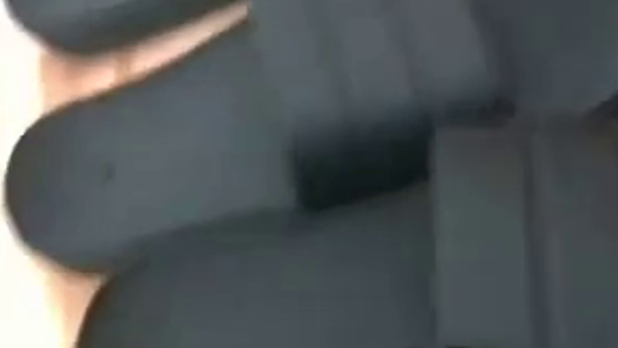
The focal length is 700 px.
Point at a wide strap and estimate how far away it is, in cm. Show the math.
Pixel: (374, 52)
Opposite edges: (271, 87), (473, 27)
Size in pixels = sqrt((473 - 271)^2 + (87 - 27)^2) = 211 px
Actual size: about 6.2 cm
Distance = focal length * actual size / size in pixels = 700 * 6.2 / 211 = 20.6 cm
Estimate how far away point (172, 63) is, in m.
0.271
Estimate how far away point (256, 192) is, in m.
0.235
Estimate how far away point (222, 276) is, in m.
0.225
